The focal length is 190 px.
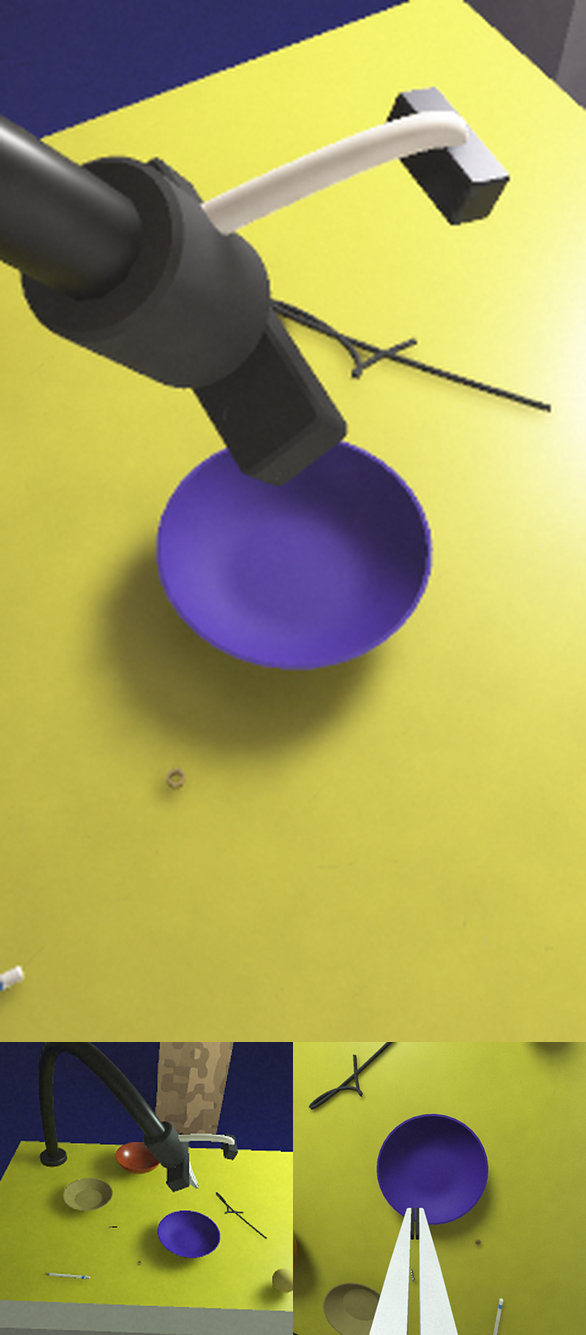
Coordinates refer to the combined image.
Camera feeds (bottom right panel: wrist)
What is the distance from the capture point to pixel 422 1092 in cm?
28.5

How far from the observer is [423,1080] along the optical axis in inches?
11.07

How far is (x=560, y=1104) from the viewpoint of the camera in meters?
0.289

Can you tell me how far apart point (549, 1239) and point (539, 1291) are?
4.21 inches

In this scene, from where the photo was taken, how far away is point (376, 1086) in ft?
0.931

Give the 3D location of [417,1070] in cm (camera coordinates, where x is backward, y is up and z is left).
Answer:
(-27.8, 17.7, 3.4)

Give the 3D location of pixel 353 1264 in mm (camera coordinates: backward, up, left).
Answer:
(-365, -155, 176)

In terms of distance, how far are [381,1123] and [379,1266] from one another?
0.272 metres

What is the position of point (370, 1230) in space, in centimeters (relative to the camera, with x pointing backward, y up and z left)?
(-34.5, -8.0, 13.4)

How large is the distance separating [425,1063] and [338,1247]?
14.25 inches

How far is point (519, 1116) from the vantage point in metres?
0.293

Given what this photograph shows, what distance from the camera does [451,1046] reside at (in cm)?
27.1

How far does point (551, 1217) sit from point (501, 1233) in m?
0.084

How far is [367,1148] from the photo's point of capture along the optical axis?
308 millimetres

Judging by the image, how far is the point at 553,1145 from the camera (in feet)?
0.995

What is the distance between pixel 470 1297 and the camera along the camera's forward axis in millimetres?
377

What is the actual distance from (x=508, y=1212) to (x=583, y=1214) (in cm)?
11.6

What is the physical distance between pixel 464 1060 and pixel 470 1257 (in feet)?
1.062
